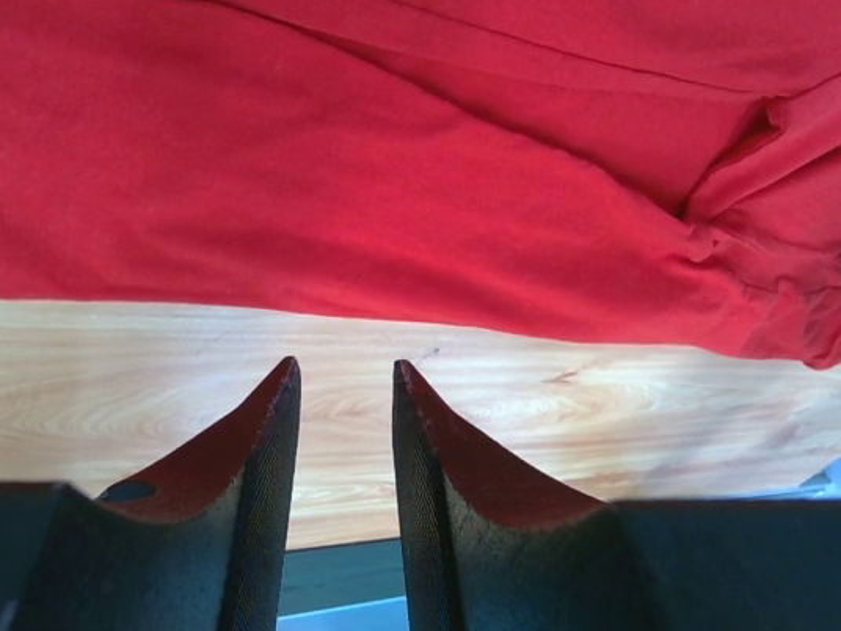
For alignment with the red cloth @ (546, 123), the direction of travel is right.
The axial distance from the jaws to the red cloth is 5 in.
